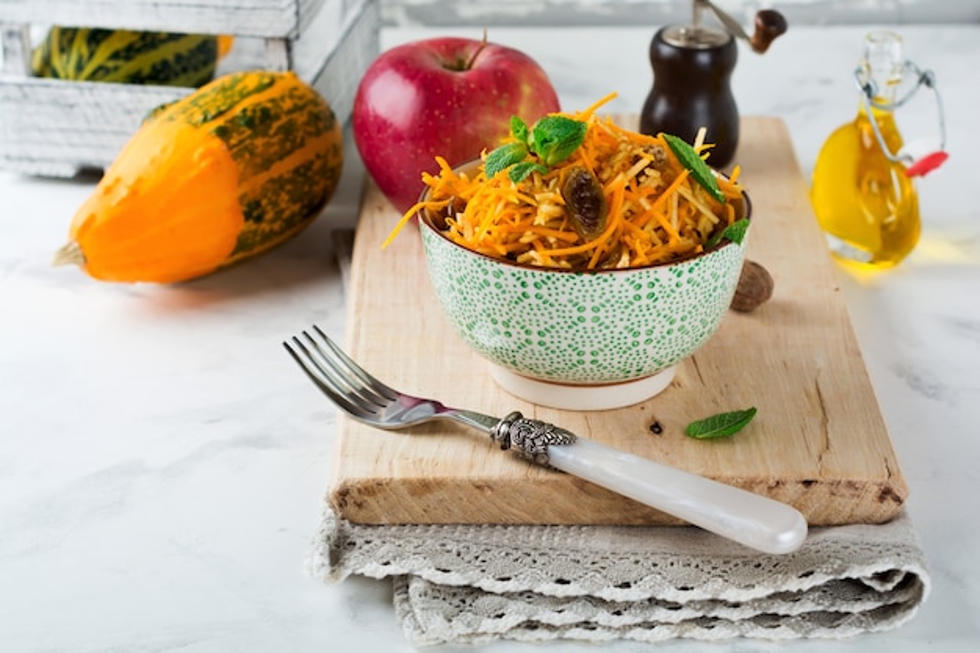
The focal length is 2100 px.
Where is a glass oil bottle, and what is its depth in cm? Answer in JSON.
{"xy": [874, 166], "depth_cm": 95.1}
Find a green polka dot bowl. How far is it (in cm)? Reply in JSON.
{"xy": [581, 318], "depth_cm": 76.7}
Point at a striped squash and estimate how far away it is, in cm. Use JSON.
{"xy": [212, 180], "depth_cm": 91.7}
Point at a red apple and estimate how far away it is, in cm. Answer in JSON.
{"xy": [442, 107], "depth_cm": 93.9}
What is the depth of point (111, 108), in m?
1.024
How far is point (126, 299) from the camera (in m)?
0.935
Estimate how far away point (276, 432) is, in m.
0.836
